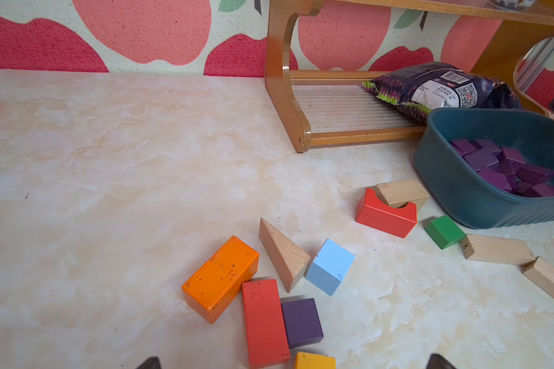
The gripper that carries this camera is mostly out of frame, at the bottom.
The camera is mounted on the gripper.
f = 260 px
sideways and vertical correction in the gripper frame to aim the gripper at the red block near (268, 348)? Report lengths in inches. 0.6 left / 3.0 down
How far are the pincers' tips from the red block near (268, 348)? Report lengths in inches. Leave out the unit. 4.1
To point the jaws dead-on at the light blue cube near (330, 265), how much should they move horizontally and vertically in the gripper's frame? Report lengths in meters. 0.034 right / 0.045 down
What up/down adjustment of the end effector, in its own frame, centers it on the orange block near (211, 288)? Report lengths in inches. 1.7 down
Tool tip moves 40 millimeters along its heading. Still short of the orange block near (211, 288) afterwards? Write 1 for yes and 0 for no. 1
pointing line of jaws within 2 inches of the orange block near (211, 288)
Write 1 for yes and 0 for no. 0
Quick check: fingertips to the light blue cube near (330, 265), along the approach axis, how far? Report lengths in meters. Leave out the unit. 0.120
